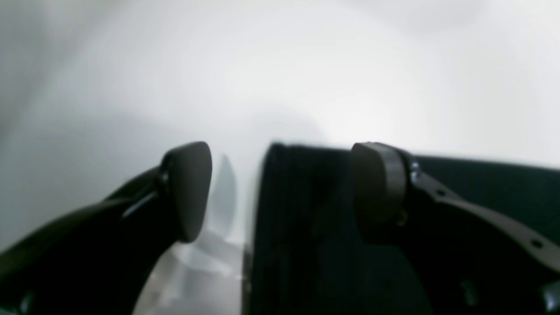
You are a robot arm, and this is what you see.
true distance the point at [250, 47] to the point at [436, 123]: 12.2 centimeters
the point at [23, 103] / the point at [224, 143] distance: 13.9 centimeters
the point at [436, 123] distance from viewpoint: 14.0 centimeters
